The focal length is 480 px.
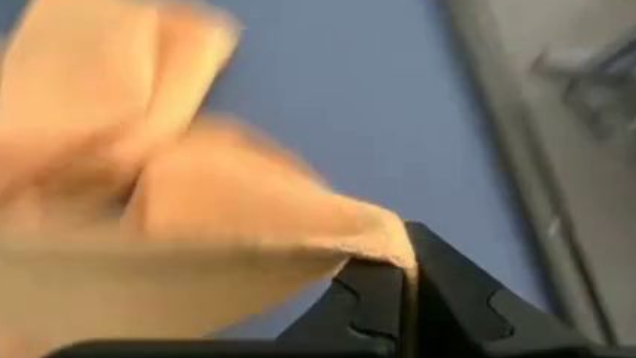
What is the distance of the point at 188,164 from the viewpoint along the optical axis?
0.40 metres

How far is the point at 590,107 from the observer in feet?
7.19

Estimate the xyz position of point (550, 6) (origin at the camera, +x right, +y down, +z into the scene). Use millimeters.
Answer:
(1265, -936, 2434)

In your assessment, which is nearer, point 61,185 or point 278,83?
point 61,185

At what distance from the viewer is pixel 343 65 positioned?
21.50 inches

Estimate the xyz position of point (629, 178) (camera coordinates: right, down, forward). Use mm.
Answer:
(1449, -2, 2087)

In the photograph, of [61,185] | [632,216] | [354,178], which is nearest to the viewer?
[61,185]

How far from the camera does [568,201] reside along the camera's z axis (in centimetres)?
187.7

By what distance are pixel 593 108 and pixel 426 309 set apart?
2.53 meters

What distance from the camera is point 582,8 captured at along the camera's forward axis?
255.4 cm

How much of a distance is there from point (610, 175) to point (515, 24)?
0.85 meters

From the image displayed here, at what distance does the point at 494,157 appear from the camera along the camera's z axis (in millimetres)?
584

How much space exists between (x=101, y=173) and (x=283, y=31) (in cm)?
25.6

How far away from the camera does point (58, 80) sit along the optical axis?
0.40 metres

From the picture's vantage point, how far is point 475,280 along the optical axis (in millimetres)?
74

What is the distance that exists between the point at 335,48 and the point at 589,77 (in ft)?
7.21

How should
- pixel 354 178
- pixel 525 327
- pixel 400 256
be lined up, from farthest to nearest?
pixel 354 178 > pixel 400 256 > pixel 525 327

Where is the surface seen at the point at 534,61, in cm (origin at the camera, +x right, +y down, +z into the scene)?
(104.4, -56.6, 218.2)

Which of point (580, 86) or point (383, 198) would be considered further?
point (580, 86)

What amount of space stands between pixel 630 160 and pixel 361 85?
216.3cm

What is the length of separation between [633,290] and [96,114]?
2075 millimetres

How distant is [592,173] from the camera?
2.01m

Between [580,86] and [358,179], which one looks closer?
[358,179]
